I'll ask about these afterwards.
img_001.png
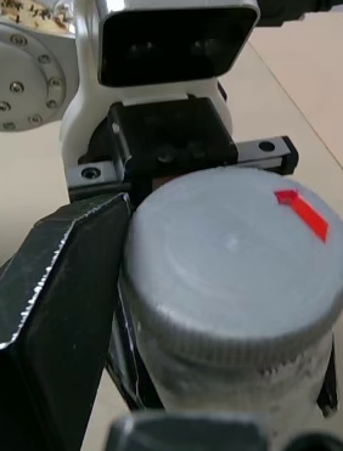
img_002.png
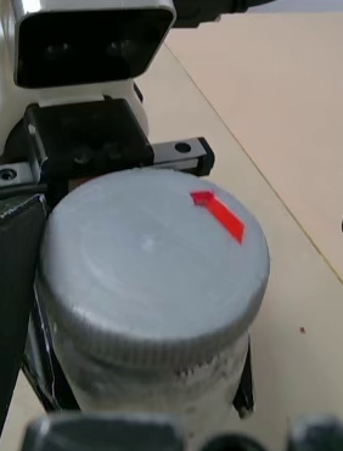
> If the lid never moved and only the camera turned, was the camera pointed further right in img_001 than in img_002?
no
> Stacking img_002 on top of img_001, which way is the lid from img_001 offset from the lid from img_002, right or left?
right
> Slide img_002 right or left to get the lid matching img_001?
right
